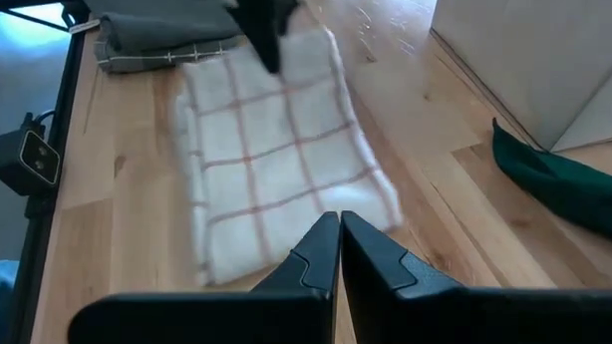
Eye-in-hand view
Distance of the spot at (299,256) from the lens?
about 71 millimeters
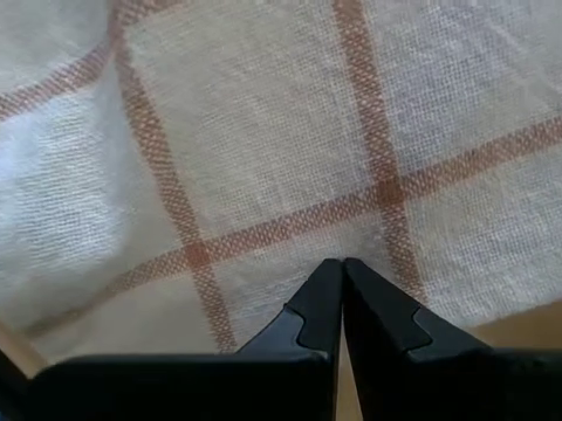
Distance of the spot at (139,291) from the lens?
about 121 millimeters
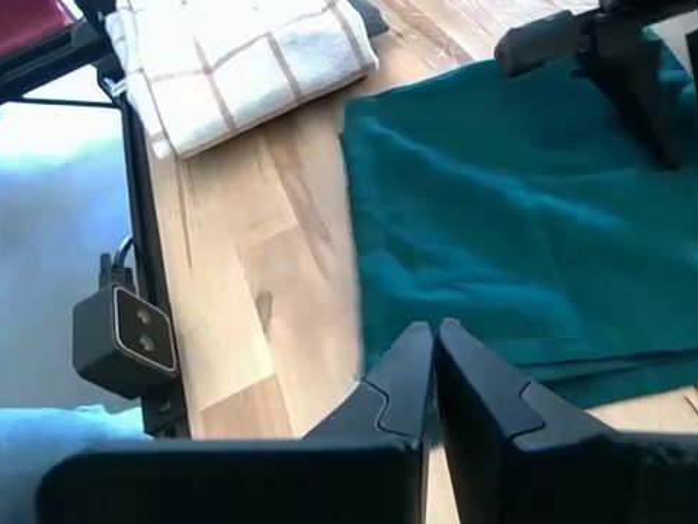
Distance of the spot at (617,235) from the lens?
about 241 millimeters
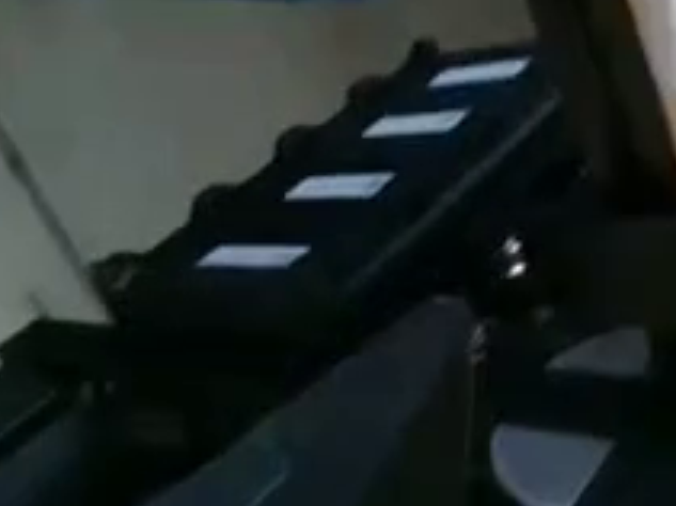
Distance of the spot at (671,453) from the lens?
about 204 millimeters
